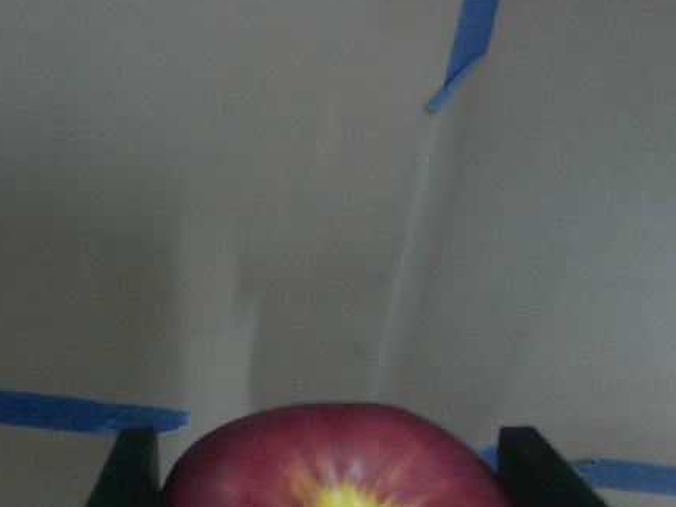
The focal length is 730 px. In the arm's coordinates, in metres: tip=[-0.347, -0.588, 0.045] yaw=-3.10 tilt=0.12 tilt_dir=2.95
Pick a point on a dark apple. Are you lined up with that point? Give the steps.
Dark apple: pixel (334, 484)
Spot straight below the gripper: (326, 453)
Gap right in the picture ≈ -0.002 m
Gap up in the picture ≈ 0.003 m
Picture right, in the arm's axes = (cos(yaw), sin(yaw)) = (cos(-3.10), sin(-3.10)) = (-0.999, -0.042)
Picture up, in the arm's axes = (-sin(yaw), cos(yaw)) = (0.042, -0.999)
Move = gap right × picture right + gap up × picture up = -0.002 × (-0.999, -0.042) + 0.003 × (0.042, -0.999) = (0.002, -0.003) m
Goal = tip + move = (-0.347, -0.588) + (0.002, -0.003) = (-0.345, -0.591) m
Distance to move = √(0.002² + (-0.003)²) = 0.004 m
Lined up (within 0.02 m)? 0.004 < 0.02, so yes
